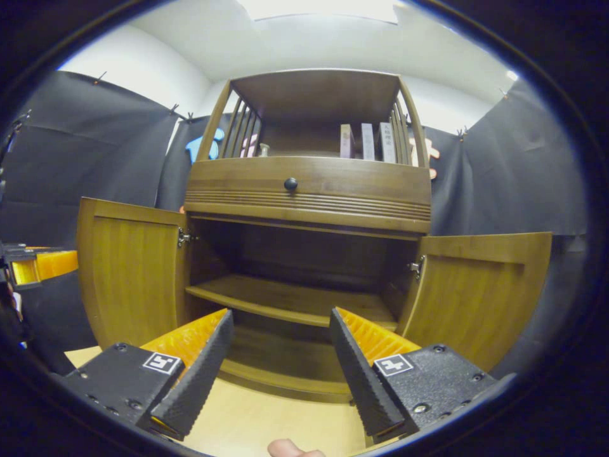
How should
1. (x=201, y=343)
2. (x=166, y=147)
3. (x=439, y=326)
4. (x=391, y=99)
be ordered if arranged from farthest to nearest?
(x=166, y=147) > (x=391, y=99) > (x=439, y=326) > (x=201, y=343)

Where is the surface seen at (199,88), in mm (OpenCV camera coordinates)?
(-950, -1557, 1312)

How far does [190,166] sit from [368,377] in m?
1.16

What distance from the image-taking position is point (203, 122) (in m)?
0.97

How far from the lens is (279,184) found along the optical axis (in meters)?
0.38

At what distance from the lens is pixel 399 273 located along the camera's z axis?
0.45 meters

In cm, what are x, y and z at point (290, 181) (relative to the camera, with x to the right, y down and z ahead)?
(-2.5, -9.8, 36.1)

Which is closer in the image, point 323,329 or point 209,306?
point 209,306

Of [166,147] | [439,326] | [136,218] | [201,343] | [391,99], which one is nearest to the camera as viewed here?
[201,343]

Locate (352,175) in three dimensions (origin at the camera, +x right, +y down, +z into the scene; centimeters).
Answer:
(9.1, -11.2, 36.2)

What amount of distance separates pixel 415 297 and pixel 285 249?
0.49 metres

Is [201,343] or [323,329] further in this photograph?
[323,329]

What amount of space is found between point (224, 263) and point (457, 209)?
110.7cm

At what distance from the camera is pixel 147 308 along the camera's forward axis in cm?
31.1

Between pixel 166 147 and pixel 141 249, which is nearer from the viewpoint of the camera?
pixel 141 249

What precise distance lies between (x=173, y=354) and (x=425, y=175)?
452mm

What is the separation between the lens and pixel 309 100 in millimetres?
626

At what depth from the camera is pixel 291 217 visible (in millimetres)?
368

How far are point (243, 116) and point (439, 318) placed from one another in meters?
0.88

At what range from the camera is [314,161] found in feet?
1.23

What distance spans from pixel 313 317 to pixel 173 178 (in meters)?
1.01

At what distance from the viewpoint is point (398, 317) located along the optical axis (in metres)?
0.38

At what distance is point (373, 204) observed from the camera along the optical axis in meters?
0.35
